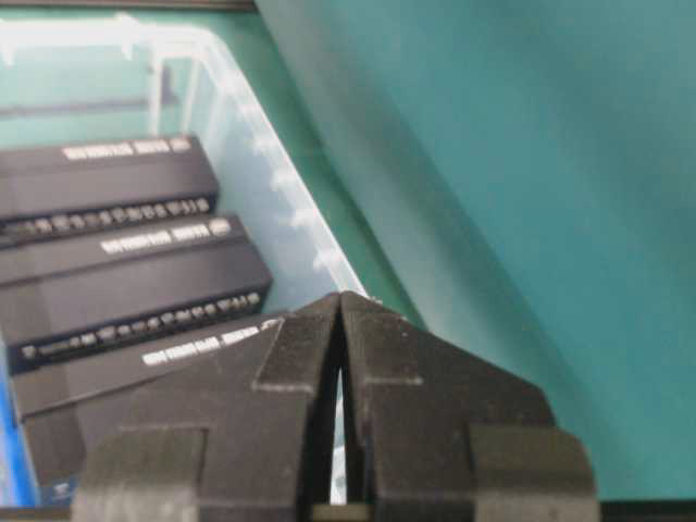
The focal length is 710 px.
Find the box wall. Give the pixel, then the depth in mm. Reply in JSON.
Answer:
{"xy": [293, 207], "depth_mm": 400}

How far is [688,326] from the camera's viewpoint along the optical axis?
0.41 m

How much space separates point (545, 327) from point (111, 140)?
1.049ft

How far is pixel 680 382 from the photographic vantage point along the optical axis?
41.5cm

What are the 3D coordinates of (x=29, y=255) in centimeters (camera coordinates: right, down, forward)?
(-16.6, -0.8, 37.4)

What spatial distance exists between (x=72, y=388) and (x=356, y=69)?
1.485 feet

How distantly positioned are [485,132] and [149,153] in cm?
24.6

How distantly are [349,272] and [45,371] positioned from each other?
0.513 ft

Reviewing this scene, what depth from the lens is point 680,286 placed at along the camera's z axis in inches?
15.95

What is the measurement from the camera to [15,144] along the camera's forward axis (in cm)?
46.1

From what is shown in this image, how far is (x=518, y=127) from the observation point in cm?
50.0

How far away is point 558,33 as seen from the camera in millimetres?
458

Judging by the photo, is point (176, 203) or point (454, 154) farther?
point (454, 154)

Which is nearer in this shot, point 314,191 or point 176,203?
point 176,203

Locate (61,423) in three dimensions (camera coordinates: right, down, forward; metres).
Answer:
(-0.126, 0.068, 0.317)

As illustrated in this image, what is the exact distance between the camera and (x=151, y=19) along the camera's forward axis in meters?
0.74

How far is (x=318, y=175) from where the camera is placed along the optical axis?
65.4cm

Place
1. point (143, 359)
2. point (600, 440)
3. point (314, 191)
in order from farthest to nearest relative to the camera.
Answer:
1. point (314, 191)
2. point (600, 440)
3. point (143, 359)
